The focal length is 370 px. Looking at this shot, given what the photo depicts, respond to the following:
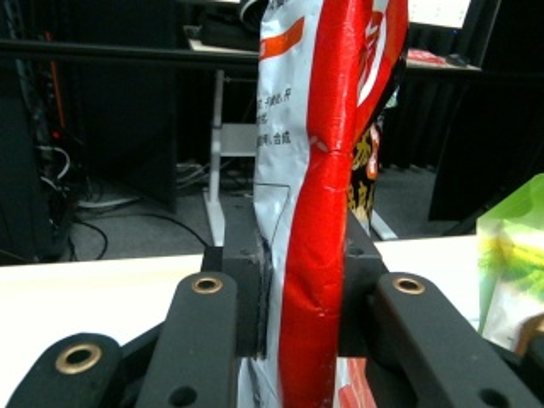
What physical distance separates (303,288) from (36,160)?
1242 millimetres

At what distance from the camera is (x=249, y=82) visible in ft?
5.291

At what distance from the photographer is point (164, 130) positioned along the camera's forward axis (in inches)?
51.17

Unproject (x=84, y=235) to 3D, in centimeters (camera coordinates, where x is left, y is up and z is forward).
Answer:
(75.8, -12.7, 144.6)

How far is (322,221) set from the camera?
7.0 centimetres

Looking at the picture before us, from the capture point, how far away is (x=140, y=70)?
1247 mm

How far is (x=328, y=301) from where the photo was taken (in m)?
0.072

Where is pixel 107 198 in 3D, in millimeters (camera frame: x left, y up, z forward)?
(743, 27, 1630)

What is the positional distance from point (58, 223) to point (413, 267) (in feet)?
4.149

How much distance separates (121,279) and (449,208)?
169.5 centimetres

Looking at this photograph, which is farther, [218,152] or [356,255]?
[218,152]

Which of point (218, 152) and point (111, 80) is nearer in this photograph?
point (111, 80)

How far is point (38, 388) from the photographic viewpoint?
0.048m

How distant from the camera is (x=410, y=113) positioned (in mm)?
2166

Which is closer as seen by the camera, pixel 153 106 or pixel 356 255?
pixel 356 255

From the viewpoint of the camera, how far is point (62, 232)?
4.212 feet

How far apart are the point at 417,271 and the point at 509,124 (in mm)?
1372

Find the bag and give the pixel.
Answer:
(318,170)
